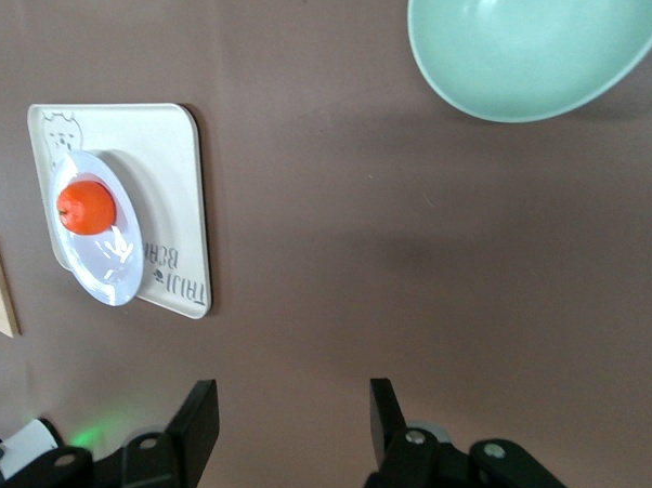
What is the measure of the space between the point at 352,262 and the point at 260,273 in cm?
12.3

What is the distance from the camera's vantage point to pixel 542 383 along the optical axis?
13.11 inches

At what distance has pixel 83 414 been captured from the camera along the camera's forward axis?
2.813 feet

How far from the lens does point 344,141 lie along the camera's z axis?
1.228 feet

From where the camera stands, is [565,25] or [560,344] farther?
[560,344]

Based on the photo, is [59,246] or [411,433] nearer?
[411,433]

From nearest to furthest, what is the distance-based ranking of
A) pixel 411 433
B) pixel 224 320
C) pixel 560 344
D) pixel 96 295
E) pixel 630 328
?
pixel 411 433 < pixel 630 328 < pixel 560 344 < pixel 224 320 < pixel 96 295

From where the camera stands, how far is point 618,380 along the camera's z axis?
0.993 feet

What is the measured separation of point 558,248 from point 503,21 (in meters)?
0.162

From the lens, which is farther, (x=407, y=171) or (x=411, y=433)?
(x=407, y=171)

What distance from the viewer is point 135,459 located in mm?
104

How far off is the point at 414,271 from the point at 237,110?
0.793ft

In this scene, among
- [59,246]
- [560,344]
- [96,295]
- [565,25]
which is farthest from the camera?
[59,246]

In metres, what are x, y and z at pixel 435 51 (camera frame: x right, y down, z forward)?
(0.073, -0.129, 0.278)

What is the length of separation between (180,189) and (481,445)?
46.8 cm

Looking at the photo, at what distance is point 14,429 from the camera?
45.30 inches

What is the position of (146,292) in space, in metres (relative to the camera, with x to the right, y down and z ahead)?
(-0.261, 0.071, 0.606)

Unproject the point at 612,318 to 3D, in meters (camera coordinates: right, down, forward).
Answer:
(0.202, 0.053, 0.295)

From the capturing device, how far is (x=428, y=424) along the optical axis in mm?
395

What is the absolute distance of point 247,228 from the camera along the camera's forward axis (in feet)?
1.530

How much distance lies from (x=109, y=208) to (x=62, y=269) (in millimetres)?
263

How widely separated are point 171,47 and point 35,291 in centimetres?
64.5

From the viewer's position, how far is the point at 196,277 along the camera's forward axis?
53.4 centimetres
